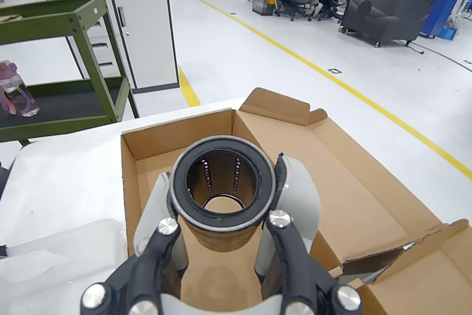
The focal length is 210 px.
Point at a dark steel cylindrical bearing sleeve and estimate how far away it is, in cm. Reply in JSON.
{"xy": [231, 167], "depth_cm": 12.4}
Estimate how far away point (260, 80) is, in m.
1.94
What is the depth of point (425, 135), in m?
1.46
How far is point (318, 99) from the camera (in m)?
1.72
